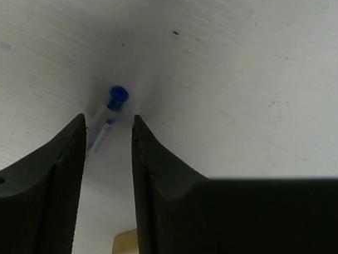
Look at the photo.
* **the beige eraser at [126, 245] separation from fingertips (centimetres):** 9.3
